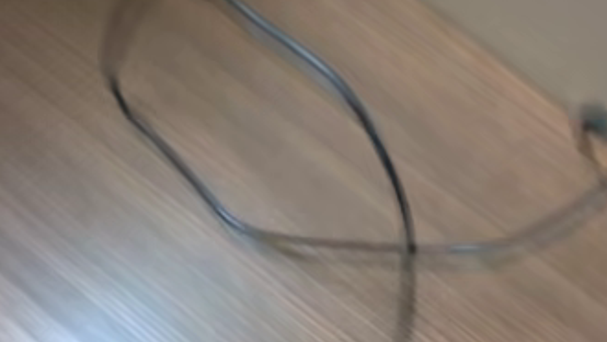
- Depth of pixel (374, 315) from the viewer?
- ~11.1 inches
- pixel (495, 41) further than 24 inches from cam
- No
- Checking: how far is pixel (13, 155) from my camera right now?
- ~11.9 inches
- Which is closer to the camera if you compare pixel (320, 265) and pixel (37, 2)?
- Pixel (320, 265)
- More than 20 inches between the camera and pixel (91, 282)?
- No
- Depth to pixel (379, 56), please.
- ~14.7 inches
